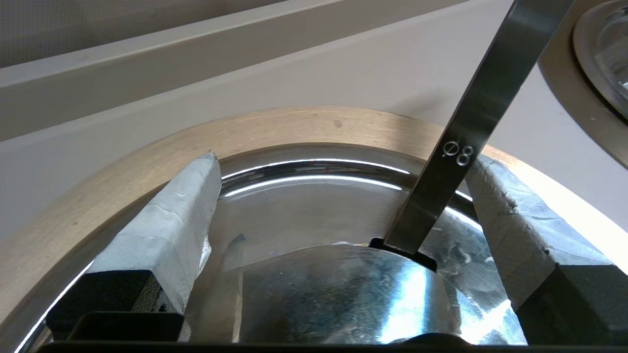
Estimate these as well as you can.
[request] How far away from the viewer does the spot at (413, 105) sit? Report lengths in meters. Leave out the unit.
[reply] 0.195
[request] Please report the distance between the lens and the spot at (386, 156). Report lengths in meters. Leave out the unit.
[reply] 0.161
[request] For the log: distance between the spot at (601, 102) and the spot at (53, 253)? Report lengths in meters. Leave out the unit.
[reply] 0.309
[request] how much deeper in the frame is the spot at (601, 102) than the spot at (35, 327)
Report lengths in meters. Leave out the unit.
[reply] 0.095
[request] Estimate how far from the lens the spot at (53, 253) is. Report lengths in meters. Leave out the unit.
[reply] 0.124
[request] Checking: how far is the spot at (416, 90) from my camera right now? Report lengths in meters. Leave out the unit.
[reply] 0.203
